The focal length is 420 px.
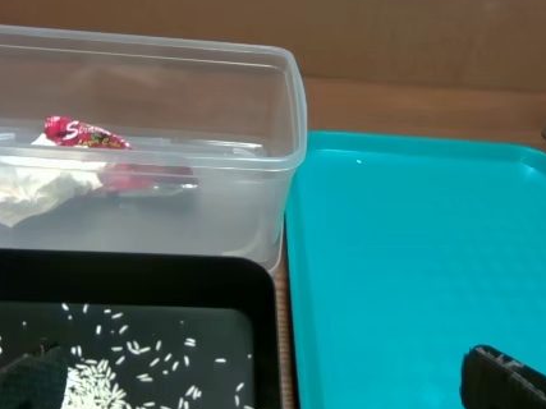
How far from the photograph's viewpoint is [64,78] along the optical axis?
0.379 m

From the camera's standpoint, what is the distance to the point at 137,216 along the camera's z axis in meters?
0.263

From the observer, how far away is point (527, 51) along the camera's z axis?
0.589m

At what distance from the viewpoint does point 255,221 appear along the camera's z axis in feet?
0.895

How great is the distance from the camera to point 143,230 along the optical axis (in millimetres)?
271

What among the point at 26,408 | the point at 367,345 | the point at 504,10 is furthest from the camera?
the point at 504,10

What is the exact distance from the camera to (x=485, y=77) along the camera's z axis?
0.612 m

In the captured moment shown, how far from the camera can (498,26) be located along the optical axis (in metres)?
0.565

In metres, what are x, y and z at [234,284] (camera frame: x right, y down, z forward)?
(-0.024, 0.051, 0.262)

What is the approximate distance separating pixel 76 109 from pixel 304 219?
246mm

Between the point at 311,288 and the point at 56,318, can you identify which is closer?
the point at 56,318

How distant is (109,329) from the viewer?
25.3cm

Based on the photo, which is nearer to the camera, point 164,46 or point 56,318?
point 56,318

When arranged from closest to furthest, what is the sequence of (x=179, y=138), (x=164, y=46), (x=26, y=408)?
1. (x=26, y=408)
2. (x=164, y=46)
3. (x=179, y=138)

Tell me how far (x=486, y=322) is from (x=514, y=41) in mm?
462

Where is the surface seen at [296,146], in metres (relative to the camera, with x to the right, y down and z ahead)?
(0.014, -0.035, 0.252)

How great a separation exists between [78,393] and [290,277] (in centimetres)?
14.3

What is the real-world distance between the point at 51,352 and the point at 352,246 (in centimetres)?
27.0

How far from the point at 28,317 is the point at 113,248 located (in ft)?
0.215

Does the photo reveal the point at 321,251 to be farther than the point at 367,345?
Yes

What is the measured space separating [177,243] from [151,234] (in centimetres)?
1.8

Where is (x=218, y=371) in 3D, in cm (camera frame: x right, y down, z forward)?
(-3.2, 9.8, 24.0)

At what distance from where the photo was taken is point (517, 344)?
0.276 meters
